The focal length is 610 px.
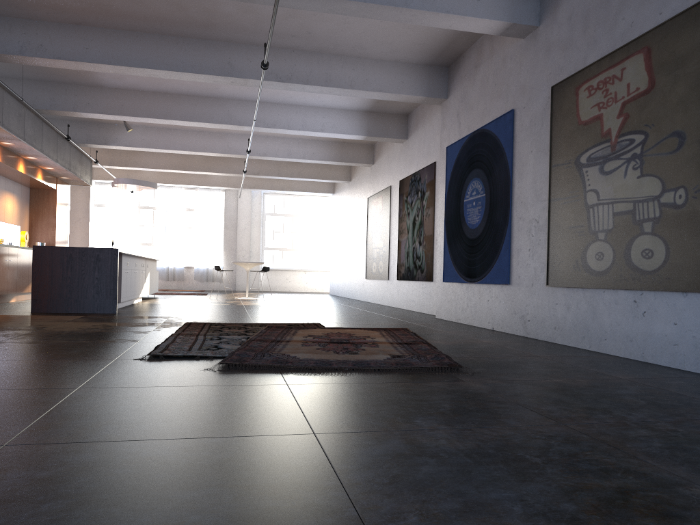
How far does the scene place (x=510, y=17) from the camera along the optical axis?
666cm

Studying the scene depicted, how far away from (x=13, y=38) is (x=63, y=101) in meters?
2.89

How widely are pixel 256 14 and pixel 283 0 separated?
5.62 ft

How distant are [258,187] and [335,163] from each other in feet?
18.8

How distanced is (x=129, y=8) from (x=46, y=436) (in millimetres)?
7007

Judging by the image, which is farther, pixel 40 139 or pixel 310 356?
pixel 40 139

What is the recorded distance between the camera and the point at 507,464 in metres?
2.07

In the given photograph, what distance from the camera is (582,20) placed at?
592 cm

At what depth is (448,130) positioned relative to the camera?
9446mm

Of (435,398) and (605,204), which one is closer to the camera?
(435,398)

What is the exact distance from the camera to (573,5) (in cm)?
608

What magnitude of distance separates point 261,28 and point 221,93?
332cm

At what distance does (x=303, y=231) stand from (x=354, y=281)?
23.2 feet

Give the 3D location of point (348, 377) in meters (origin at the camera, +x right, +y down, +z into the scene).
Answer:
(-0.17, 0.63, 3.79)

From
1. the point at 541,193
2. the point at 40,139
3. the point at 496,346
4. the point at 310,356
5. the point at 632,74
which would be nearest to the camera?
the point at 310,356

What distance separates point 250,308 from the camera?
11077 millimetres

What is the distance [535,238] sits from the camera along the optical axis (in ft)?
22.0

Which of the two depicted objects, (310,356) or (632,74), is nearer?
(310,356)

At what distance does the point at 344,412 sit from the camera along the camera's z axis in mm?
2793

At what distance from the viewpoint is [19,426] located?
7.89 feet

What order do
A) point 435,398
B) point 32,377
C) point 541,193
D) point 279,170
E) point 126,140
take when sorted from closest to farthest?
point 435,398
point 32,377
point 541,193
point 126,140
point 279,170

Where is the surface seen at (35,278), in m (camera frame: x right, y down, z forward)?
(-4.86, 0.04, 8.65)

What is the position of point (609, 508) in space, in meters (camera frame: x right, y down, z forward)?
(0.65, 0.65, 1.69)
